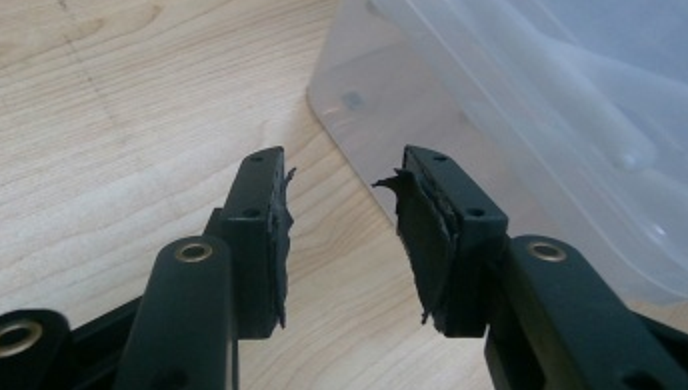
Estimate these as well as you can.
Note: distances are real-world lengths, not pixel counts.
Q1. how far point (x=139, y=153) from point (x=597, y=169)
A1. Approx. 19.2 centimetres

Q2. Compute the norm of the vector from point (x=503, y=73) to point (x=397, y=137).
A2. Approx. 6.8 centimetres

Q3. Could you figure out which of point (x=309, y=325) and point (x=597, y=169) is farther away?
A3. Point (x=309, y=325)

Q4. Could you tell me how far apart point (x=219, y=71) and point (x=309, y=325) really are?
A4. Approx. 14.8 centimetres

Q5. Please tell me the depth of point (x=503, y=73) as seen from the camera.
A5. Approx. 14.3 centimetres

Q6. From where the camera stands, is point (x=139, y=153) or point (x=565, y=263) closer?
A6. Point (x=565, y=263)

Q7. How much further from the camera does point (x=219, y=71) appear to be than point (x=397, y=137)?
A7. Approx. 3.9 centimetres

